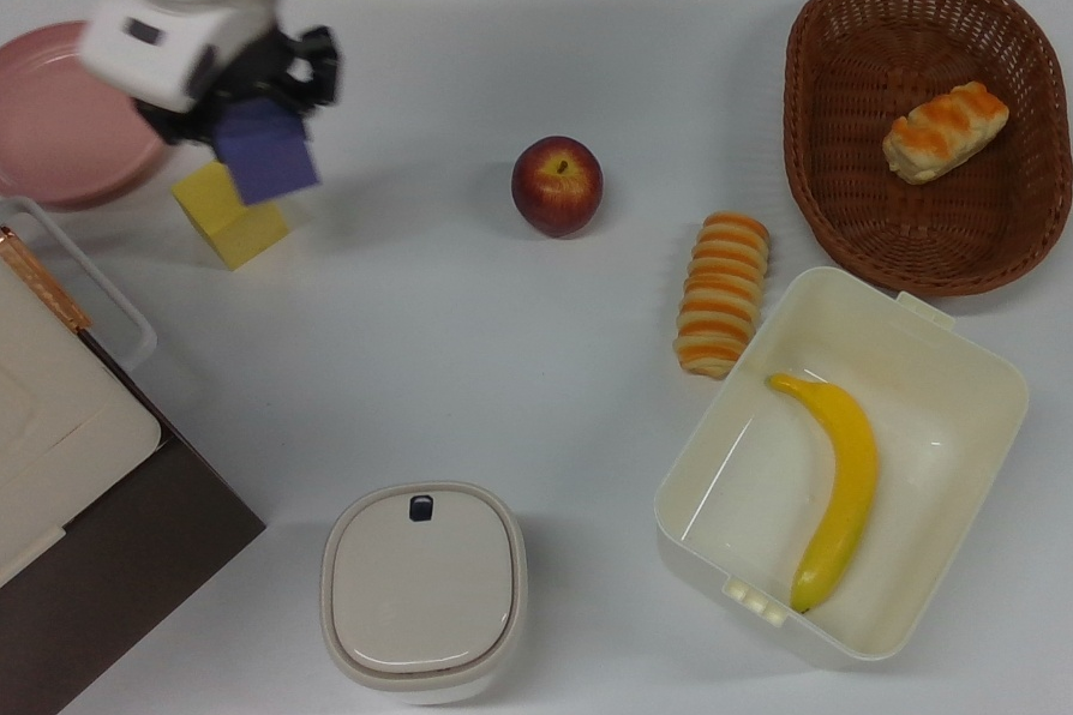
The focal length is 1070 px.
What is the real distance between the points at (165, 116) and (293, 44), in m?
0.099
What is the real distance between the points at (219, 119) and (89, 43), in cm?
14.7
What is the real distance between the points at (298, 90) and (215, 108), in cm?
6.8
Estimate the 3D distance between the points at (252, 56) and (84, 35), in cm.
9.9
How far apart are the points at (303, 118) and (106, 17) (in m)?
0.209
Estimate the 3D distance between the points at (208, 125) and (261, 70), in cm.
9.4
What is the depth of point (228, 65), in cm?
66.2
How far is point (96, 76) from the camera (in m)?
0.602
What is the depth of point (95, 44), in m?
0.596
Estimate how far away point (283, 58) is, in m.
0.718
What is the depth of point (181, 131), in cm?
75.1
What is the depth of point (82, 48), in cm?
59.7
